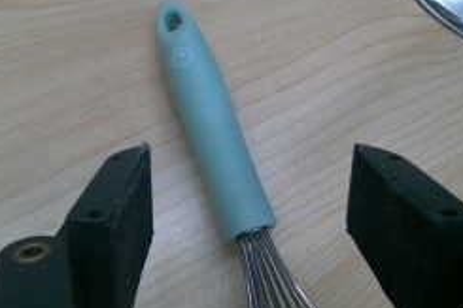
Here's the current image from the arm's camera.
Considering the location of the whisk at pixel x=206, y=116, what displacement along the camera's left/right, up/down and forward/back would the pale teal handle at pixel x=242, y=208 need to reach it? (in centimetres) 1.4 to the left, 3.7 up, 1.7 forward
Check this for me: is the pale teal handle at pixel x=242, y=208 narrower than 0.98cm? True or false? False
